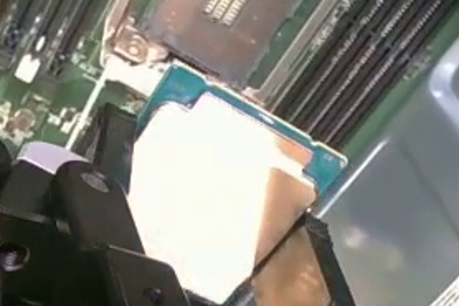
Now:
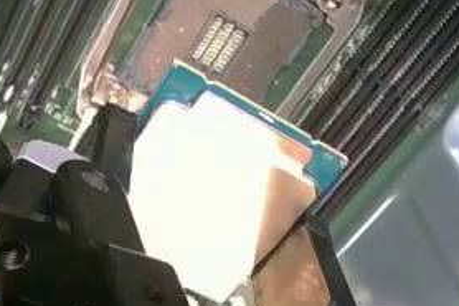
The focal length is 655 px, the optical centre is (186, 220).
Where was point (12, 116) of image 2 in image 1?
[43, 64]
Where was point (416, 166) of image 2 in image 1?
[406, 112]
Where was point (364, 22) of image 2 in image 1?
out of view
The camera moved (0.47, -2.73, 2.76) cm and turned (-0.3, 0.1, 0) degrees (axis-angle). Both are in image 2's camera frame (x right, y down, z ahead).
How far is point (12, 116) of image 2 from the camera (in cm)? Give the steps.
In image 1: (43, 64)
Lens distortion: small
Without the rotation = (43, 64) rotated by (0.3, -0.1, 0) degrees = (42, 60)
Shift in y = 60 - 116 = -56 px
Pixels from centre = 60 - 220 = -160 px
Depth = (focal length × move down - pixels from centre × move ahead) / shift = (655 × (-2.73) - (-160) × 2.76) / (-56) = (-1788.15 - (-441.6)) / (-56) = -1346.55 / (-56) = 24.0 cm
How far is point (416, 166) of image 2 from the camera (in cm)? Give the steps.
In image 1: (406, 112)
Lens distortion: small
Without the rotation = (406, 112) rotated by (0.3, -0.1, 0) degrees = (405, 109)
Shift in y = 109 - 166 = -57 px
Pixels from centre = 109 - 220 = -111 px
Depth = (focal length × move down - pixels from centre × move ahead) / shift = (655 × (-2.73) - (-111) × 2.76) / (-57) = (-1788.15 - (-306.36)) / (-57) = -1481.79 / (-57) = 26.0 cm
